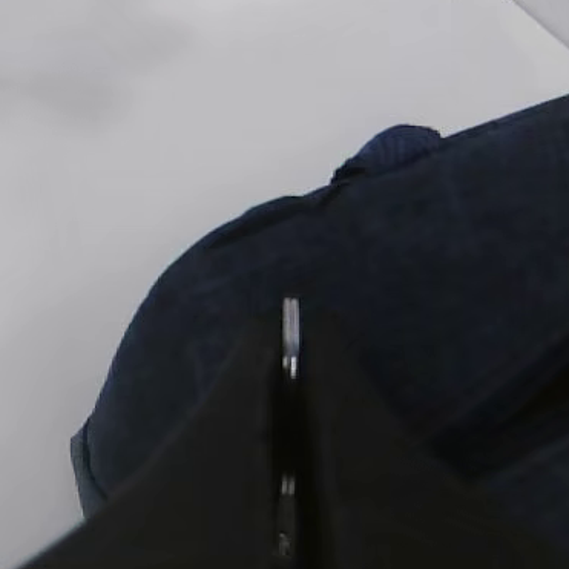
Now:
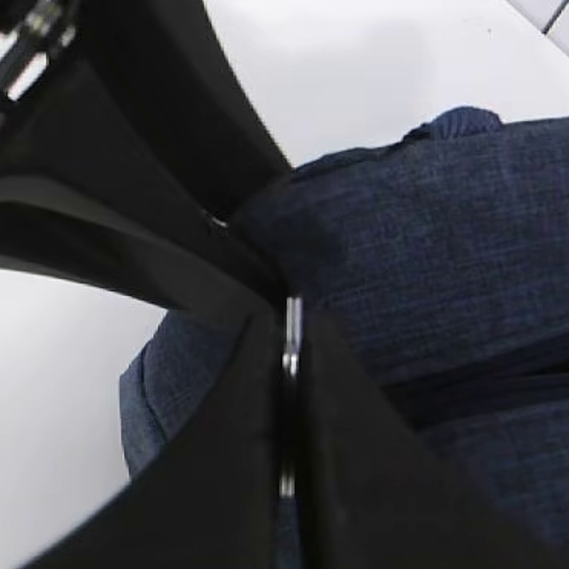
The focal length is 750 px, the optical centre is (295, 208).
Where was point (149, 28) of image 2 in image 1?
moved
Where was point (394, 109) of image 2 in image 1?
[356, 84]
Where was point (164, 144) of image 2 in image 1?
moved
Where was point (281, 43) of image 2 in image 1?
[234, 19]
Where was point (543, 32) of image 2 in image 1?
out of view
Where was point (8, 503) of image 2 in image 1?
out of view
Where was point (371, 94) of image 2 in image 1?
[332, 69]
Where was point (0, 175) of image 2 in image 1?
moved
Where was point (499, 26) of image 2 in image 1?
out of view
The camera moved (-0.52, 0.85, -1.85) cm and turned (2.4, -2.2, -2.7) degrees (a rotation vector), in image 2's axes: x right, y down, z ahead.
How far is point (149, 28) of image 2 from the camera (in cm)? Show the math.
Match in image 1: it moved, so can't triangulate
Estimated depth ≈ 17.0 cm
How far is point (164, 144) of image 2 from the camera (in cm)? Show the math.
Match in image 1: it moved, so can't triangulate
Estimated depth ≈ 17.6 cm
